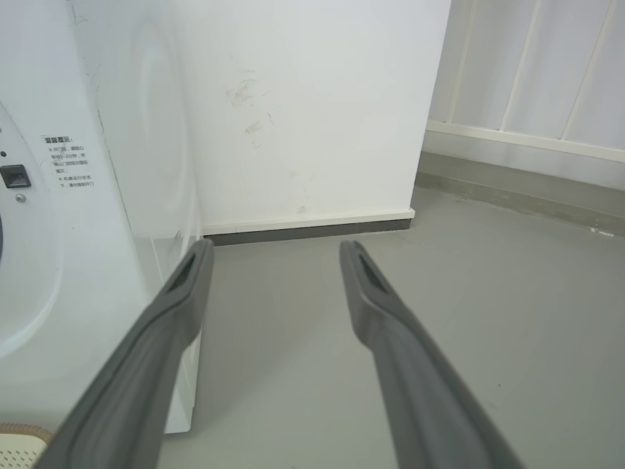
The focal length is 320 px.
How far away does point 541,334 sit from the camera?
786 millimetres

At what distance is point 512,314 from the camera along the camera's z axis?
83.4 cm

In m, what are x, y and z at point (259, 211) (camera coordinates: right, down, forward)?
(-0.169, -0.074, 1.002)

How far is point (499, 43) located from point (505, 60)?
6.9cm

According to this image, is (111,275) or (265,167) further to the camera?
(265,167)

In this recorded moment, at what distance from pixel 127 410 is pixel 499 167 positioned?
5.670 ft

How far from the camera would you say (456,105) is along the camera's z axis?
1436 millimetres

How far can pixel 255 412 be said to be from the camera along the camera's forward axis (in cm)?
58.1

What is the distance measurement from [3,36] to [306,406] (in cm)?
65.2

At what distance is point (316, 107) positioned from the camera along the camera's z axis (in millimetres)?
875

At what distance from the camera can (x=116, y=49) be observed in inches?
11.81

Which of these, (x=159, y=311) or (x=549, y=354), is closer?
(x=159, y=311)

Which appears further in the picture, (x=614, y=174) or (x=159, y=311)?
(x=614, y=174)

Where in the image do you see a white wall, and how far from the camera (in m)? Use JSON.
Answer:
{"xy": [312, 98], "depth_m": 0.860}

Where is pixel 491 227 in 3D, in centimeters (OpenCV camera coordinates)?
(60.7, -2.5, 118.3)

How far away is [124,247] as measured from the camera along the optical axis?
1.024 ft

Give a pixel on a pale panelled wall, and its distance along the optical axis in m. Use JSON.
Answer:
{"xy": [559, 78], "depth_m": 1.225}

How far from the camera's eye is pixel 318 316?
79.0 centimetres

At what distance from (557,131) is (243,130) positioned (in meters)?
1.206
